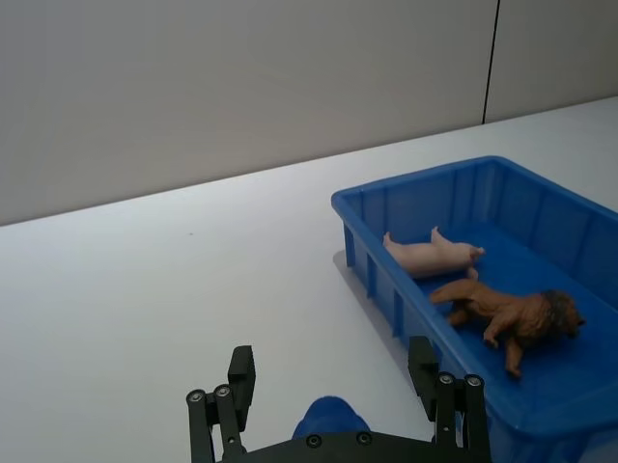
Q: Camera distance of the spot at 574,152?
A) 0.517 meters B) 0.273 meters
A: A) 0.517 meters
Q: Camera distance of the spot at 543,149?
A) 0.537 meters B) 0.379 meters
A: A) 0.537 meters
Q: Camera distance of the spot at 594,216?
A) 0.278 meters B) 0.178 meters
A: A) 0.278 meters
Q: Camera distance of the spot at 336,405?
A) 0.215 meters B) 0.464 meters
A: A) 0.215 meters
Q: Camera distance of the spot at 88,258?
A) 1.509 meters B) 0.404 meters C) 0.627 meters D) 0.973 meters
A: B) 0.404 meters
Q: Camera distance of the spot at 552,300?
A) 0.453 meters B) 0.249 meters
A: B) 0.249 meters
